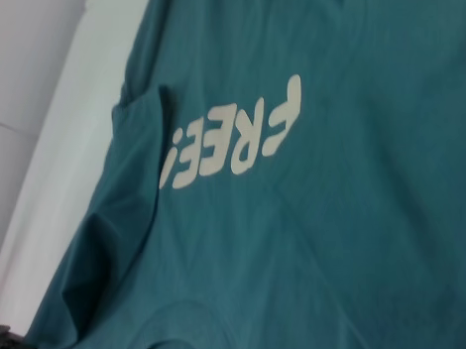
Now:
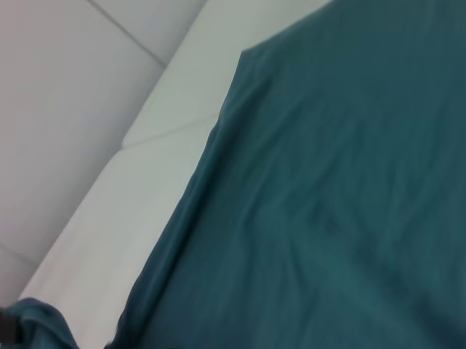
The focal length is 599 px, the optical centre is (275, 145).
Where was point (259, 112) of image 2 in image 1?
out of view
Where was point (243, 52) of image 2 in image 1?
out of view
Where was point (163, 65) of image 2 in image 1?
out of view
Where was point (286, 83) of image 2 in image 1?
out of view
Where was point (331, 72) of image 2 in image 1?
out of view
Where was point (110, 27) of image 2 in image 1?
out of view
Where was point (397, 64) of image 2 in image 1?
out of view
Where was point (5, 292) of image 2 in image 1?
[11, 171]
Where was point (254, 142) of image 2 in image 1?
out of view
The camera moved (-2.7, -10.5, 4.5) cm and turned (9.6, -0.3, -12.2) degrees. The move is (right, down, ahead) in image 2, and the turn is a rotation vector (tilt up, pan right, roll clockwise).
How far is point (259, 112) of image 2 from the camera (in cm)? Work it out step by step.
In image 1: out of view, so can't triangulate
Depth ≈ 63.4 cm
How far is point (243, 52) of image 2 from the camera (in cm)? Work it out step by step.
In image 1: out of view, so can't triangulate
Depth ≈ 80.3 cm
